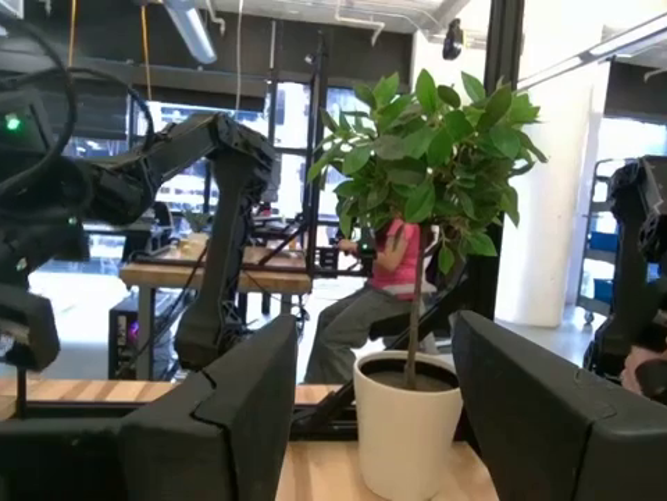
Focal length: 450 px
What's the range from the camera to the point at column 405, row 31? In centimeters, please. Write numbers in words.
four hundred forty centimetres
What's the range from the camera to the point at column 21, row 57? In centimeters, please. Write numbers in words.
three hundred seventy-nine centimetres
What's the range from the camera to the point at column 569, row 437? In centimeters, please. Write numbers in words.
six centimetres
What's the range from the camera to the point at column 259, row 252? In centimeters, please. Write numbers in words.
two hundred thirty-five centimetres
